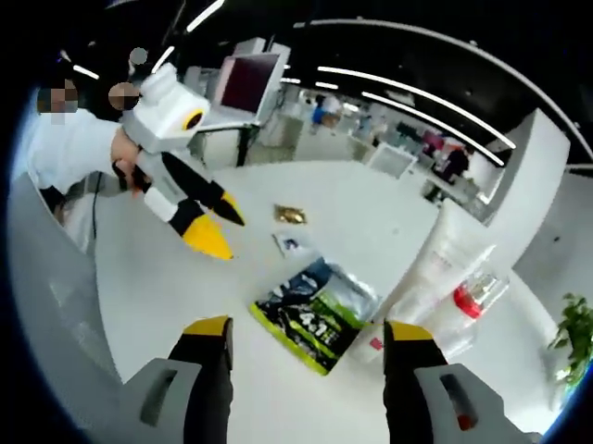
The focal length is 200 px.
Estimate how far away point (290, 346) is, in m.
0.186
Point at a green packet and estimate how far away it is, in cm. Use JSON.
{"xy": [316, 312], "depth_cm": 23.0}
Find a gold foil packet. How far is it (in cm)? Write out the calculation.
Location: (287, 215)
Edge pixels: (274, 212), (306, 217)
Apparent span = √((306 - 274)² + (217 - 212)²) = 32 px
Physical span ≈ 6.6 cm
Depth = focal length · physical span / apparent span = 200 · 6.6 / 32 = 41.2 cm
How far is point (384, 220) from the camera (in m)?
0.508
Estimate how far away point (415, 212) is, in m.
0.662
